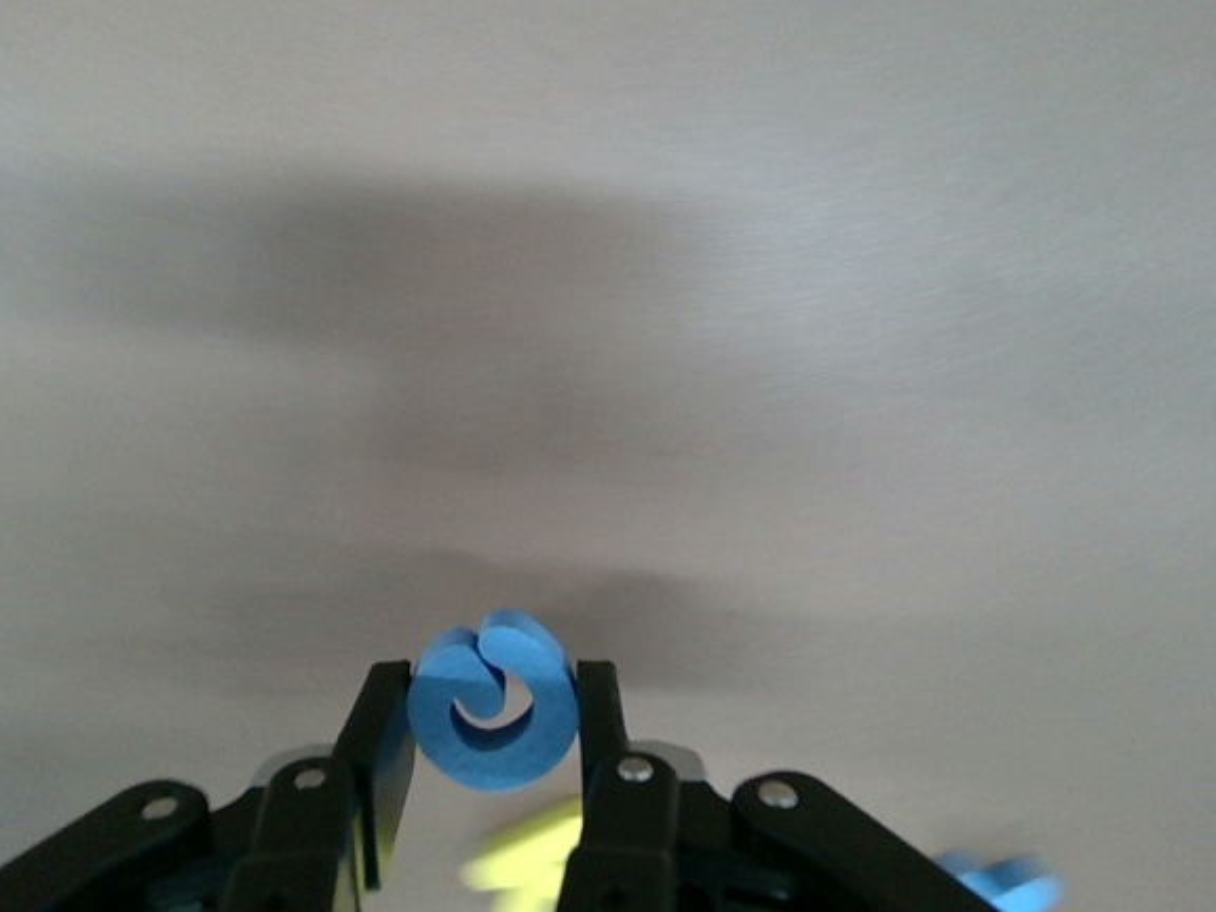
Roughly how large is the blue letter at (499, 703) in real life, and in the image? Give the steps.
True size ≈ 3.1 cm
Opposite edges: (414, 739), (571, 673)
Size in pixels = √((571 − 414)² + (739 − 673)²) = 170 px
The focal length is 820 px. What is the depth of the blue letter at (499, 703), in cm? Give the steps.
Depth = focal length × true size ÷ size in pixels = 820 × 3.1 ÷ 170 = 15.0 cm
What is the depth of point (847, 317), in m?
0.174
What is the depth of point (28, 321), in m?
0.181
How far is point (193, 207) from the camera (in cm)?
17.5
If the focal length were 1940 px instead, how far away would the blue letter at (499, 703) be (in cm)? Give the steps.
Depth = focal length × true size ÷ size in pixels = 1940 × 3.1 ÷ 170 = 35.4 cm
